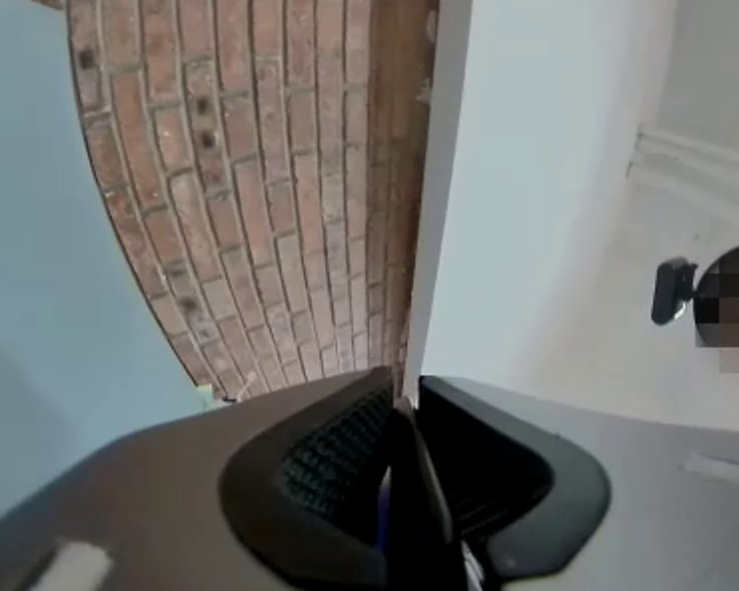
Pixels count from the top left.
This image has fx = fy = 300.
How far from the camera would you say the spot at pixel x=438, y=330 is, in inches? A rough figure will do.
37 inches
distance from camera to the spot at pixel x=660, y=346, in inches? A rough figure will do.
56 inches
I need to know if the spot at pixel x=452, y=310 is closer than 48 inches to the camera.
yes
